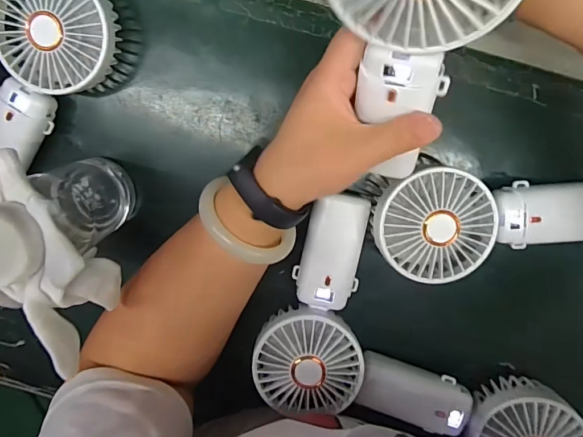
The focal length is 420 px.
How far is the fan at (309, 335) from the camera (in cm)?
33.5
